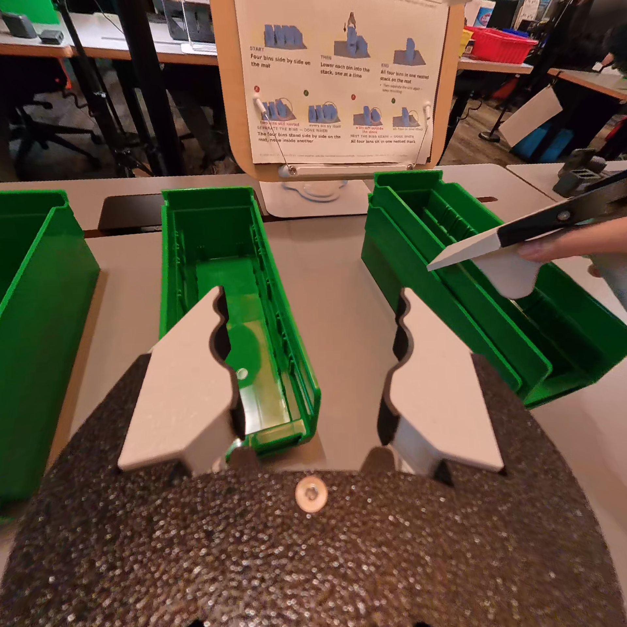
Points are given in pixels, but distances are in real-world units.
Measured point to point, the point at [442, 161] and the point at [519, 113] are 93 cm apart.
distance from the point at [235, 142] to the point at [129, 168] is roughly 134 cm
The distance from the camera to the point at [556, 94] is 248 cm.
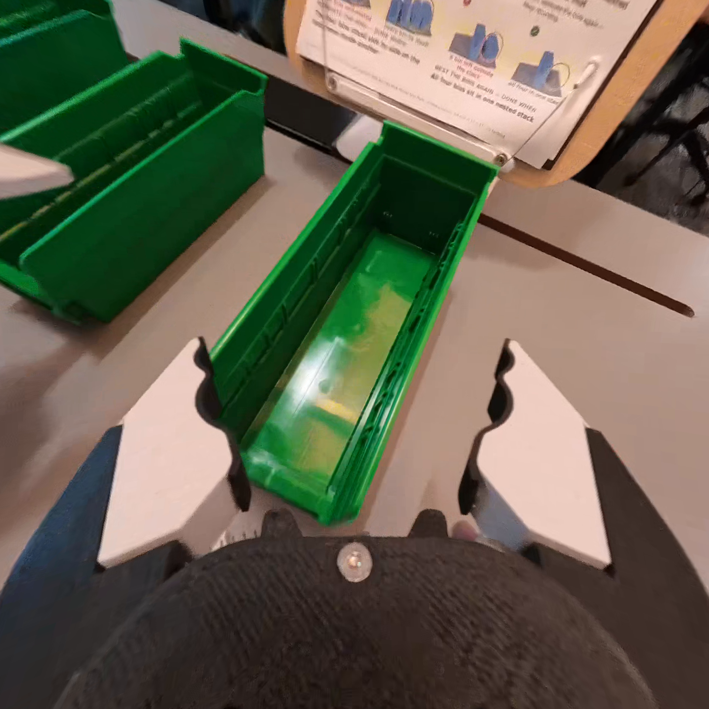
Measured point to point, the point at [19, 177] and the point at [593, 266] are 54 cm apart.
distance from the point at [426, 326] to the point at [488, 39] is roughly 29 cm
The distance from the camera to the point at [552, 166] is 29 cm.
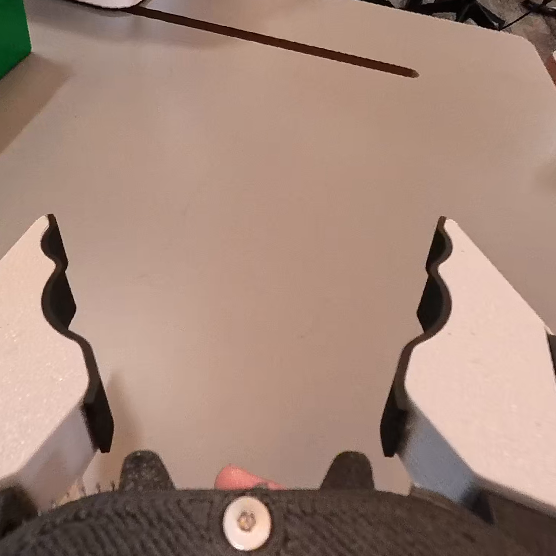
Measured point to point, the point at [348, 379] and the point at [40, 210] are 20 cm apart.
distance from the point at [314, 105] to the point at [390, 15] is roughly 25 cm
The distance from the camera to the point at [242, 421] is 19 cm.
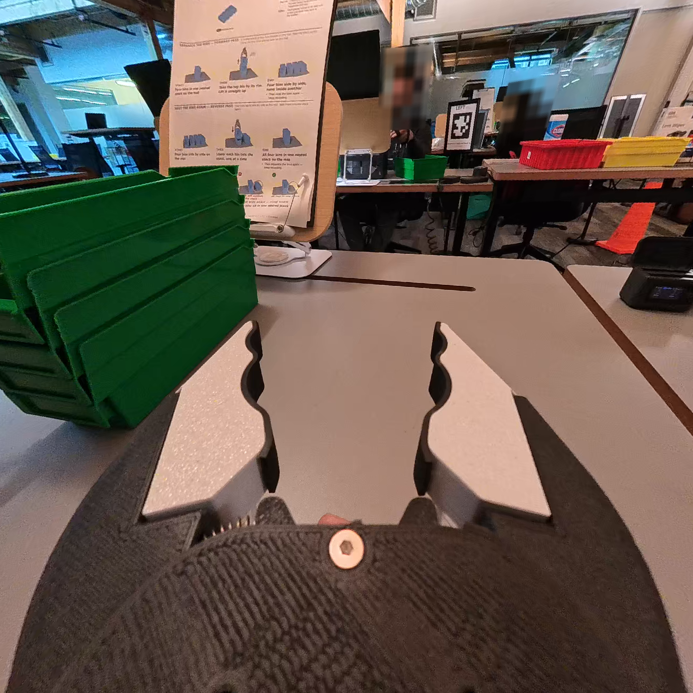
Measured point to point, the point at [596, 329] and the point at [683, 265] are 20 cm apart.
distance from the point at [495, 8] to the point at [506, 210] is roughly 591 cm
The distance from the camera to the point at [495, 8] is 495 cm.
